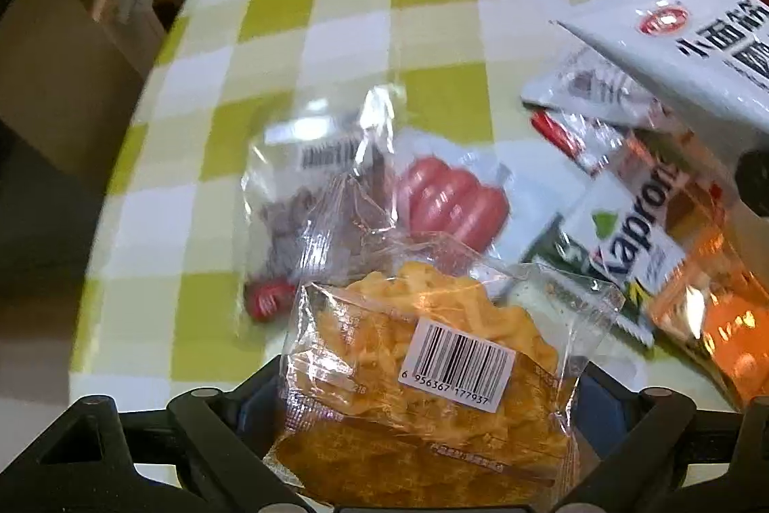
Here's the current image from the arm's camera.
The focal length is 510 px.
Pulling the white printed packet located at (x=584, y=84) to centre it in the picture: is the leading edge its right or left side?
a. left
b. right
a
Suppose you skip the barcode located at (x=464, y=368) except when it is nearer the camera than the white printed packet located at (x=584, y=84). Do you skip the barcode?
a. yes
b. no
b
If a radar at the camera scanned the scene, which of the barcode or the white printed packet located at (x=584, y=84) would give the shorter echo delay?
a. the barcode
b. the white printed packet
a
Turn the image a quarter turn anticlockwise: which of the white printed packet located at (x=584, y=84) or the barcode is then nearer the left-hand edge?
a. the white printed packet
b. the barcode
a
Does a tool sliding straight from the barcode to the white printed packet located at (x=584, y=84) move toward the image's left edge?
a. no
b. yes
a
